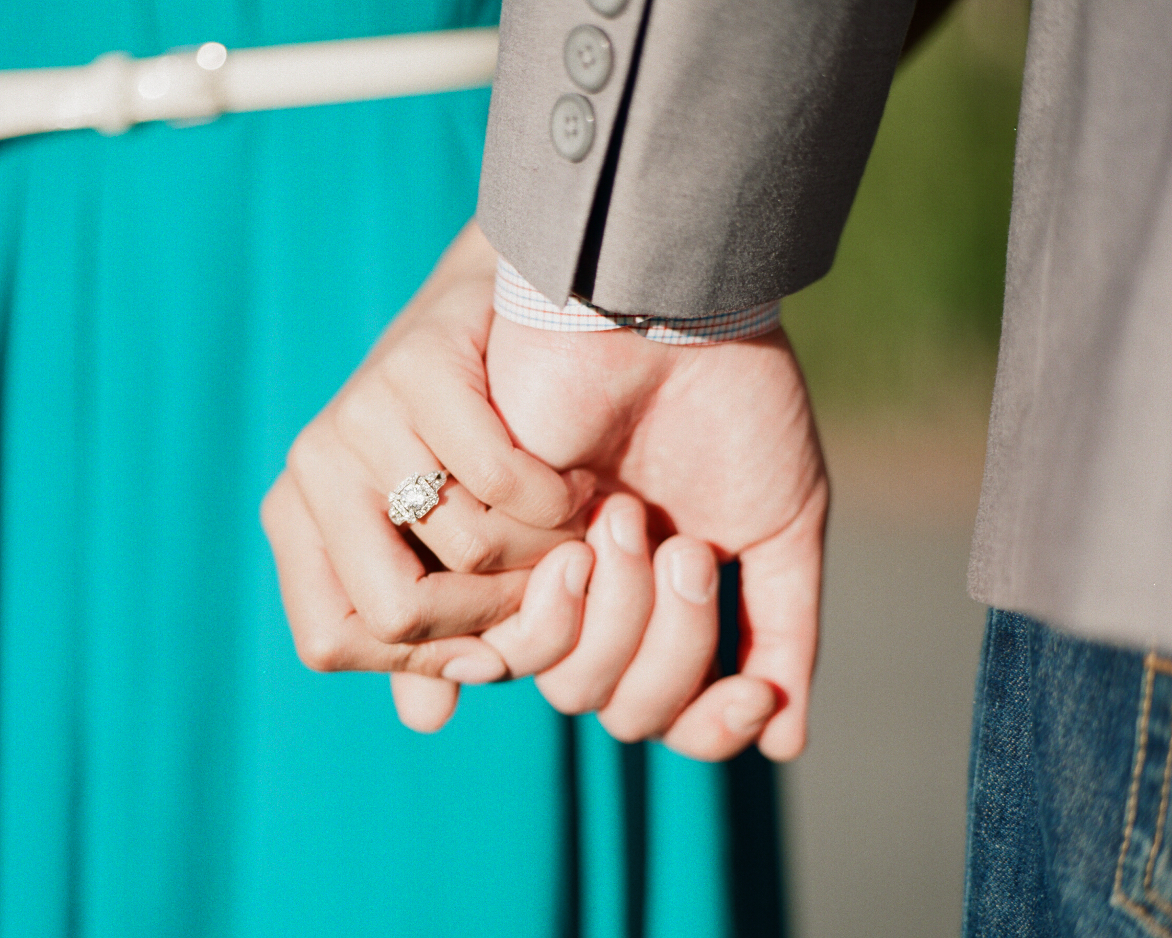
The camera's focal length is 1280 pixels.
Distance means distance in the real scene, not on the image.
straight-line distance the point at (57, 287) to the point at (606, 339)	16 centimeters.
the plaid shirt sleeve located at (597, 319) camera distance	32 centimeters.
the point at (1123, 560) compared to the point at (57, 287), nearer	The point at (1123, 560).
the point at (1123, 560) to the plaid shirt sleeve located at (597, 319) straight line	14 centimeters.
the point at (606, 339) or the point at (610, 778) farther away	The point at (610, 778).
